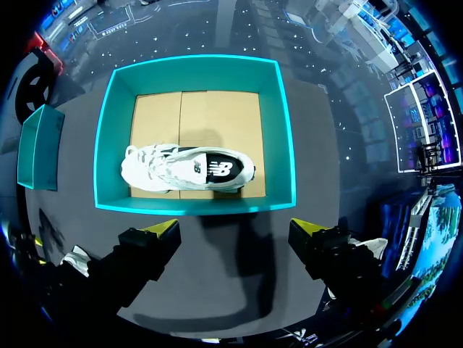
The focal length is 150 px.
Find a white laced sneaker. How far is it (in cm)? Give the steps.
Location: (188, 167)
Edges: (188, 147), (188, 190)
Apparent size = 190 − 147 = 43 px
Actual size ≈ 7.6 cm
Depth = focal length × actual size / apparent size = 150 × 7.6 / 43 = 26.5 cm
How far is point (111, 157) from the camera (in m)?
0.26
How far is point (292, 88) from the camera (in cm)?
42.7
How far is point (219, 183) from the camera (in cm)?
27.3
